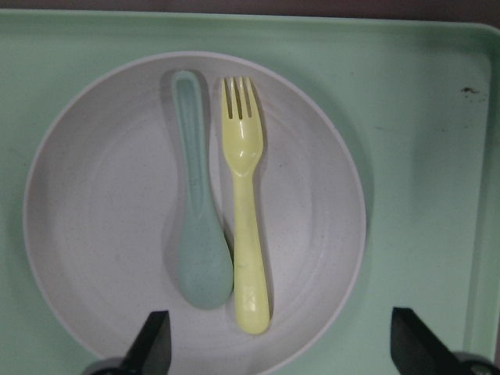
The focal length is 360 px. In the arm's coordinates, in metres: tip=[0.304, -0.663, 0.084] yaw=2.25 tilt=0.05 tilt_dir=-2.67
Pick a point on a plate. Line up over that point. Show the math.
Plate: at (105, 193)
Where the gripper would land: (269, 269)
Gap right in the picture ≈ -0.104 m
Gap up in the picture ≈ 0.054 m
Picture right, in the arm's axes = (cos(yaw), sin(yaw)) = (cos(2.25), sin(2.25)) = (-0.628, 0.778)
Picture up, in the arm's axes = (-sin(yaw), cos(yaw)) = (-0.778, -0.628)
Move = gap right × picture right + gap up × picture up = -0.104 × (-0.628, 0.778) + 0.054 × (-0.778, -0.628) = (0.023, -0.115) m
New position = tip + move = (0.304, -0.663) + (0.023, -0.115) = (0.327, -0.778) m
Distance to move = √(0.023² + (-0.115)²) = 0.117 m
Lined up before moving (within 0.02 m)? 0.117 ≥ 0.02, so no
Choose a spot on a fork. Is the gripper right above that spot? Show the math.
Fork: at (242, 128)
Where the gripper would land: (269, 269)
Gap right in the picture ≈ -0.015 m
Gap up in the picture ≈ 0.092 m
Picture right, in the arm's axes = (cos(yaw), sin(yaw)) = (cos(2.25), sin(2.25)) = (-0.628, 0.778)
Picture up, in the arm's axes = (-sin(yaw), cos(yaw)) = (-0.778, -0.628)
Move = gap right × picture right + gap up × picture up = -0.015 × (-0.628, 0.778) + 0.092 × (-0.778, -0.628) = (-0.062, -0.069) m
New position = tip + move = (0.304, -0.663) + (-0.062, -0.069) = (0.242, -0.732) m
Distance to move = √((-0.062)² + (-0.069)²) = 0.093 m
Lined up (within 0.02 m)? 0.093 ≥ 0.02, so no
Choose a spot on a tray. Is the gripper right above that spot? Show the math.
Tray: at (407, 90)
Where the gripper would land: (269, 269)
Gap right in the picture ≈ 0.090 m
Gap up in the picture ≈ 0.114 m
Picture right, in the arm's axes = (cos(yaw), sin(yaw)) = (cos(2.25), sin(2.25)) = (-0.628, 0.778)
Picture up, in the arm's axes = (-sin(yaw), cos(yaw)) = (-0.778, -0.628)
Move = gap right × picture right + gap up × picture up = 0.090 × (-0.628, 0.778) + 0.114 × (-0.778, -0.628) = (-0.145, -0.002) m
New position = tip + move = (0.304, -0.663) + (-0.145, -0.002) = (0.159, -0.665) m
Distance to move = √((-0.145)² + (-0.002)²) = 0.145 m
Lined up (within 0.02 m)? 0.145 ≥ 0.02, so no
